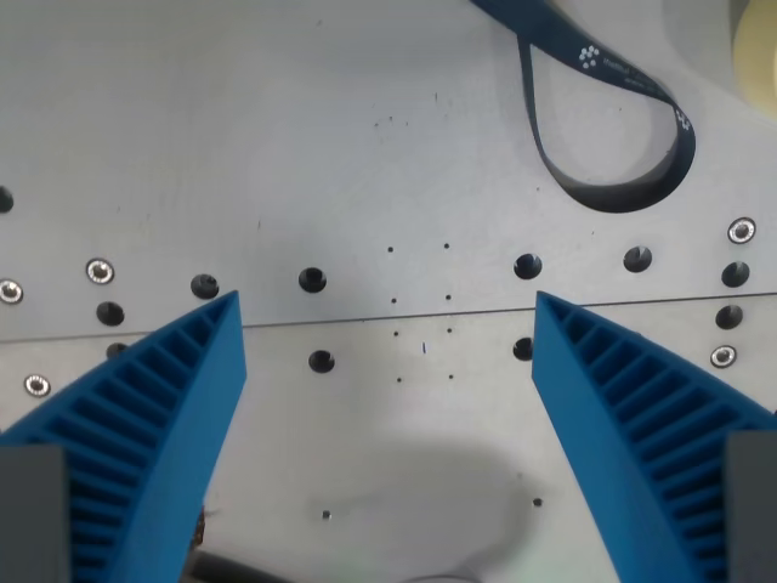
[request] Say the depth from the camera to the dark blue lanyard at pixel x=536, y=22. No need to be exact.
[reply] 0.40 m
